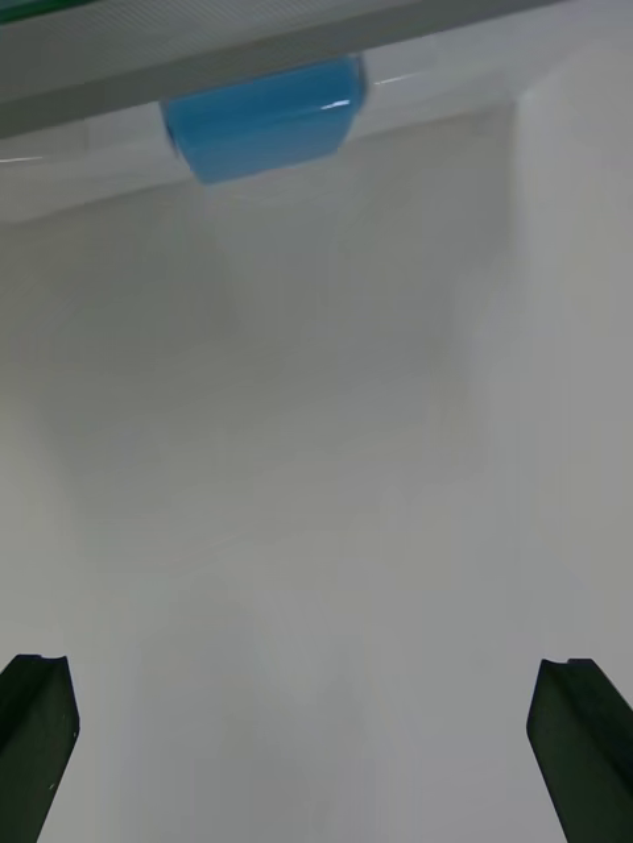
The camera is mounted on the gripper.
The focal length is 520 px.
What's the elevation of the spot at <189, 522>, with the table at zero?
approx. 0.000 metres

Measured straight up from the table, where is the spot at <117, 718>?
approx. 0.000 metres

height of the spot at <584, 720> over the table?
approx. 0.175 metres

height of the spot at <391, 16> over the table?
approx. 0.144 metres

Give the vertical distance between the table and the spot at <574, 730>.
approx. 0.173 metres

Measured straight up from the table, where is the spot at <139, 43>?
approx. 0.146 metres

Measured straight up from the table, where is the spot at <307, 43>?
approx. 0.143 metres

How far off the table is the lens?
approx. 0.241 metres

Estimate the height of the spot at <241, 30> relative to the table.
approx. 0.146 metres

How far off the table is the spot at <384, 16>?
approx. 0.145 metres

